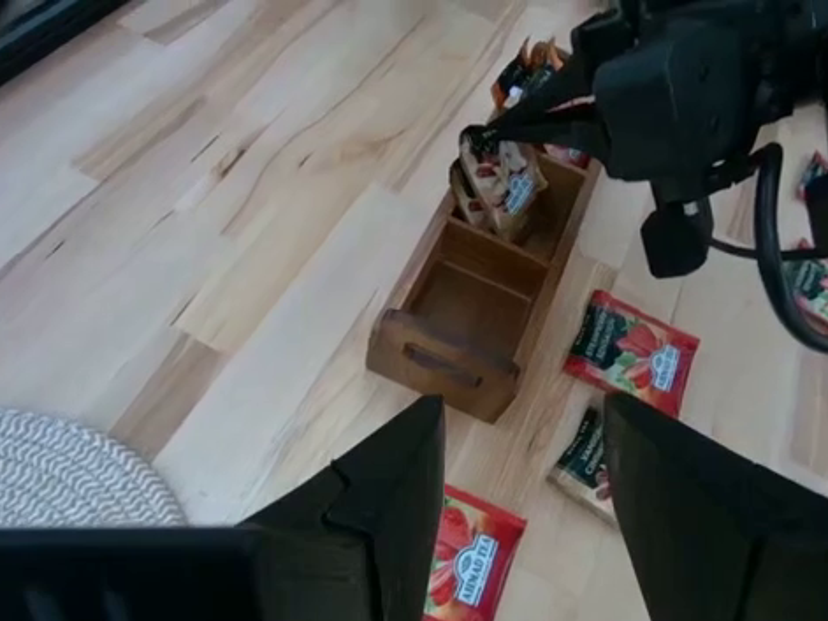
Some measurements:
(1) To shift a digital zoom from framing the round woven grey-white disc to framing the red sachet at (631, 357), which horizontal direction must the view pan in the image, right or left?
Solution: right
(2) Is the right half of the image free of the round woven grey-white disc?
Solution: yes
